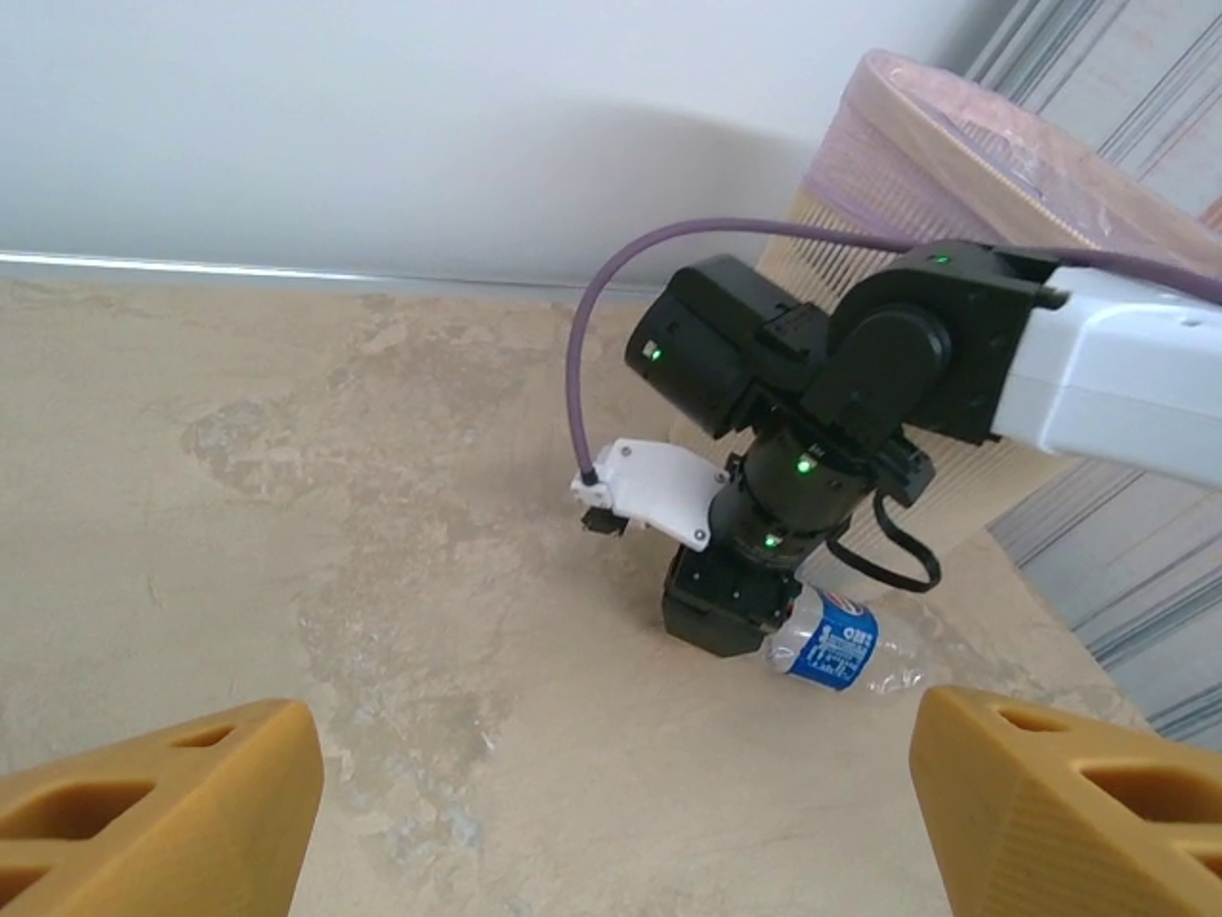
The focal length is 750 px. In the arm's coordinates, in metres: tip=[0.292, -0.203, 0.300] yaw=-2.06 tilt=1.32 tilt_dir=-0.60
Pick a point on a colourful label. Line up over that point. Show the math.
Colourful label: at (833, 658)
Where the gripper would land: below the image
Offset right in the image: about 0.251 m
Offset up in the image: about 0.212 m
Image right, in the arm's axes = (cos(yaw), sin(yaw)) = (cos(-2.06), sin(-2.06)) = (-0.470, -0.883)
Image up, in the arm's axes = (-sin(yaw), cos(yaw)) = (0.883, -0.470)
Move = offset right * image right + offset up * image up = 0.251 * (-0.470, -0.883) + 0.212 * (0.883, -0.470) = (0.069, -0.321) m
Target = tip + move = (0.292, -0.203) + (0.069, -0.321) = (0.361, -0.524) m
Length of the move = sqrt(0.069^2 + (-0.321)^2) = 0.328 m
Lined up before moving (within 0.02 m)? 0.328 >= 0.02, so no
